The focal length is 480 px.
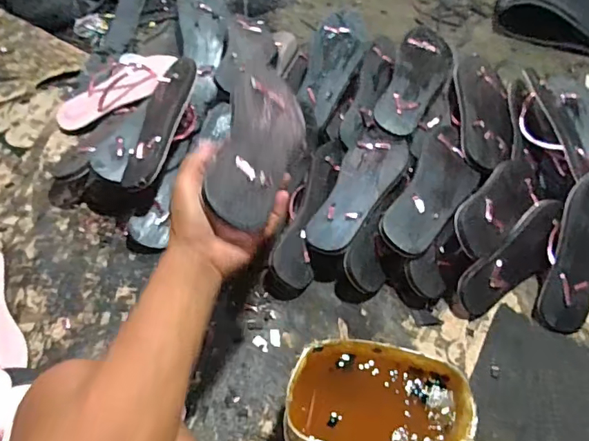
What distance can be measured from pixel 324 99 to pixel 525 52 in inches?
20.96

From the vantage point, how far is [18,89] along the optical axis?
0.86 meters

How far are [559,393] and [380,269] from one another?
278 mm

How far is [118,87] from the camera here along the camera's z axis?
0.82 meters

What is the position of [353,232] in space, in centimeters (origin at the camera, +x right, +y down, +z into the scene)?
(8.2, 1.7, 65.3)

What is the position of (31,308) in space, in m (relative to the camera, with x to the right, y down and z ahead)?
(-0.353, 0.118, 0.644)

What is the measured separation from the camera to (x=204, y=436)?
22.60 inches

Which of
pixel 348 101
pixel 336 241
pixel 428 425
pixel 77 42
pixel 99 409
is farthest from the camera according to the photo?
pixel 77 42

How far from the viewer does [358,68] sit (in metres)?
0.82

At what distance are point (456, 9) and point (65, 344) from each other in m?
1.05

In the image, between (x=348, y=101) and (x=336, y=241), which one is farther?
(x=348, y=101)

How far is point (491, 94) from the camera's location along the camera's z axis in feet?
2.60

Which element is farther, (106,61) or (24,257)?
(106,61)

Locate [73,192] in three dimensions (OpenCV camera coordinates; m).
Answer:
(-0.349, -0.045, 0.760)

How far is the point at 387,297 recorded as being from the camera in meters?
0.67

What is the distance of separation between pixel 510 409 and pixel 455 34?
79.7 centimetres

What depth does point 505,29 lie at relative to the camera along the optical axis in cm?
105.9

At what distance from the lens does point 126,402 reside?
1.067 ft

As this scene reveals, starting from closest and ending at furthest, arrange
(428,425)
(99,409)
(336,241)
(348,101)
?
(99,409) → (428,425) → (336,241) → (348,101)

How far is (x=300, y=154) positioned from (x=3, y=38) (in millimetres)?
642

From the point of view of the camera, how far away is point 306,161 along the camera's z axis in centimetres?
72.2

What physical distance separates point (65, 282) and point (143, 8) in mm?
648
